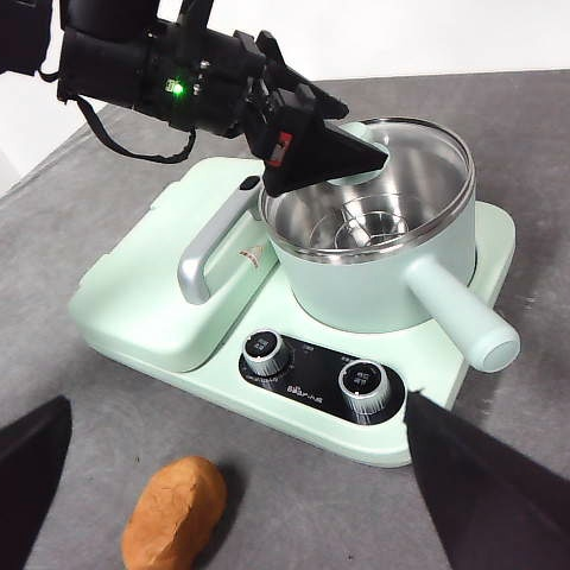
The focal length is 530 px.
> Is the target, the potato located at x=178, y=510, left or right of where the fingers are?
Left, as far as I can tell.
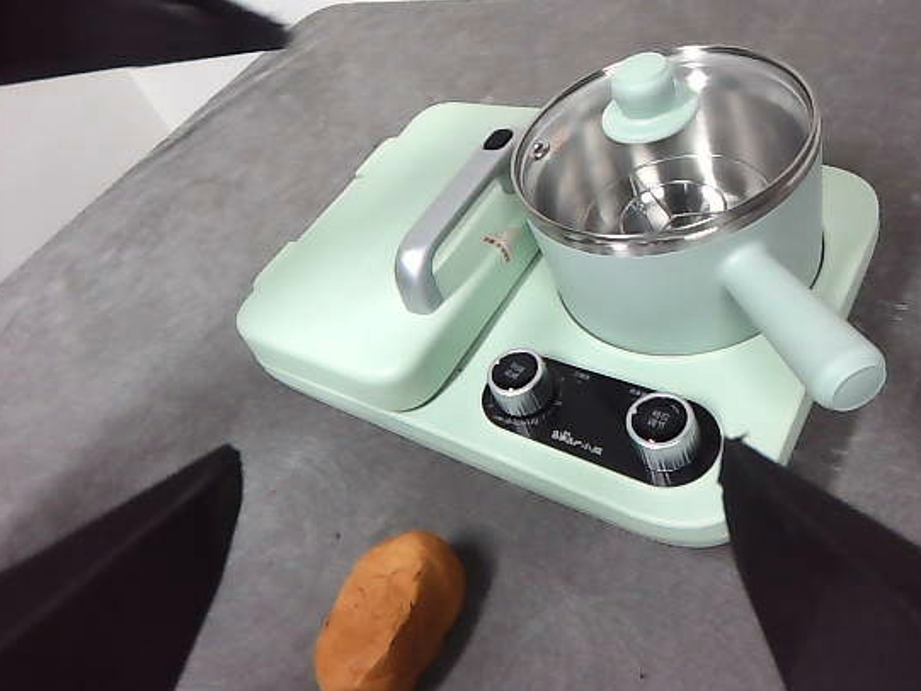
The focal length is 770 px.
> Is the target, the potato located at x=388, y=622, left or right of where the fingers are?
Left, as far as I can tell.
